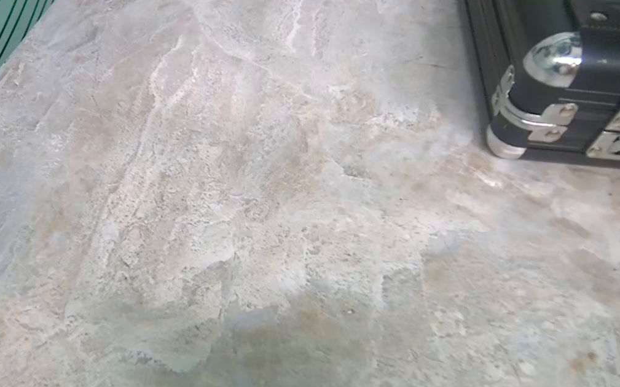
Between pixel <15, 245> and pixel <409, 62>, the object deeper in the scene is pixel <409, 62>.
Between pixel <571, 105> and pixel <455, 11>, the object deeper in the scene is pixel <455, 11>.
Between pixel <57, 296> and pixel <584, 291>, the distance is 240 millimeters.
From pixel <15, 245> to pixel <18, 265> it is 12 millimeters.
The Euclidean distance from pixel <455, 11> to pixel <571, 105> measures 146 millimeters.
